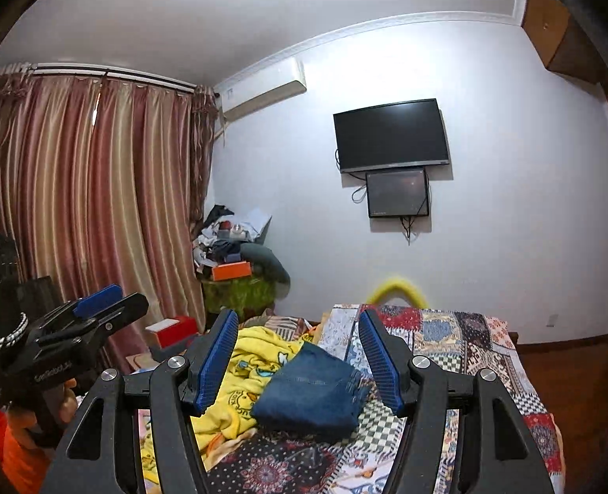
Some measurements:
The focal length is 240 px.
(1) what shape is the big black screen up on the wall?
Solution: a rectangle
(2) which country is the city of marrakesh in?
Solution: marrakesh is in morocco.
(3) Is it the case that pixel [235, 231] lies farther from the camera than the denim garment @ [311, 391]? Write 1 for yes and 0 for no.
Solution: 1
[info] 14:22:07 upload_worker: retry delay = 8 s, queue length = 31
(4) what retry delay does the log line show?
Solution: the log line shows a retry delay of 8 s.
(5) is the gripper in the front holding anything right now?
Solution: no, it's empty
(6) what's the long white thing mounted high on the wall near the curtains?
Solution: an air conditioner
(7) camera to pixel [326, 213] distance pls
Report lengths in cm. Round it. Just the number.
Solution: 164
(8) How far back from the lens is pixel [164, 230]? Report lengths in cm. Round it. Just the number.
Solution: 156
